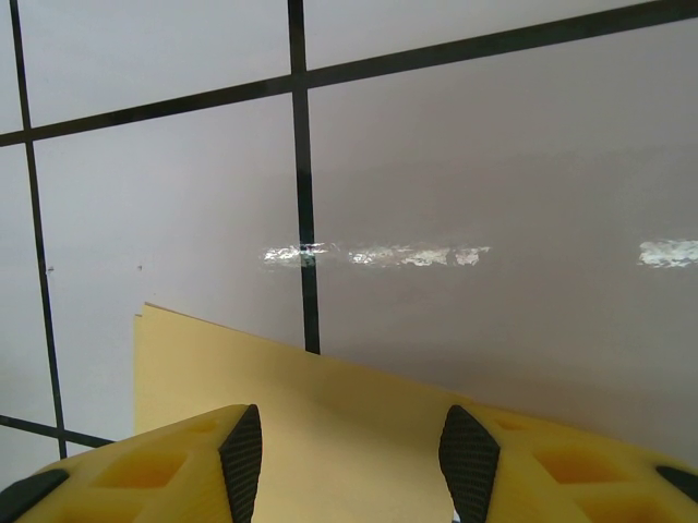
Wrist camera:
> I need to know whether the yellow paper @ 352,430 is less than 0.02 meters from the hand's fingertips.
Yes
